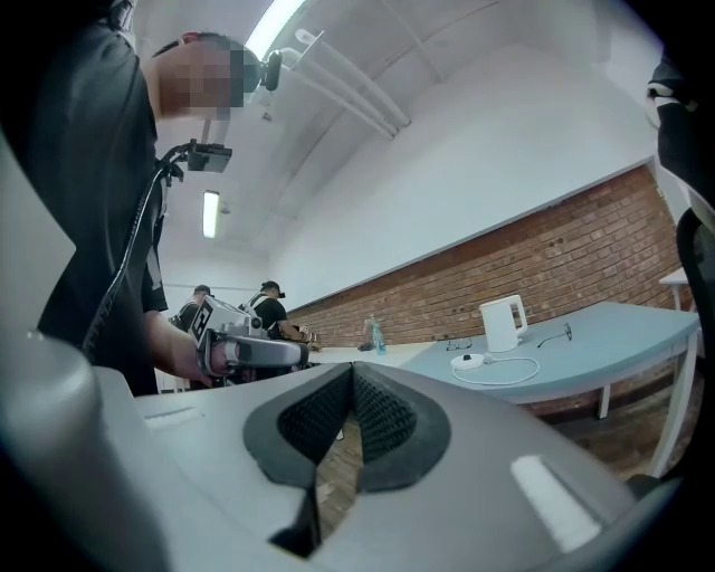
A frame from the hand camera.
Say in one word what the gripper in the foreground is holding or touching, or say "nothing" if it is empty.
Nothing

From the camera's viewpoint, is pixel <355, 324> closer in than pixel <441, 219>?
no

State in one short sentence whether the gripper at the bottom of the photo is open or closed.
The gripper is closed, with its fingertips meeting.

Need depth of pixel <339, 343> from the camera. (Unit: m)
2.079 m

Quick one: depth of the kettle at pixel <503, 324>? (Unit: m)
0.585 m

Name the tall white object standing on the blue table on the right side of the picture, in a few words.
A white electric kettle

